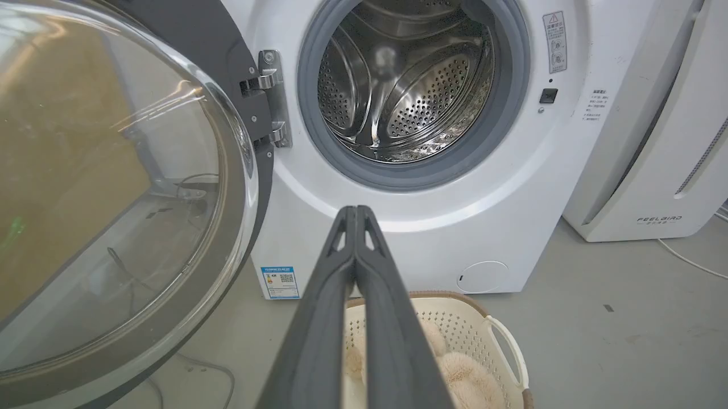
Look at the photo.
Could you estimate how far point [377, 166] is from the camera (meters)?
0.500m

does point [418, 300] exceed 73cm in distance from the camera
No

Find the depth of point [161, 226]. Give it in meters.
0.294m

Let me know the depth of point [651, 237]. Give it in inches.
31.0in

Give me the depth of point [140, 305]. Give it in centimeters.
28.9cm

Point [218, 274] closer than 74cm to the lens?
Yes

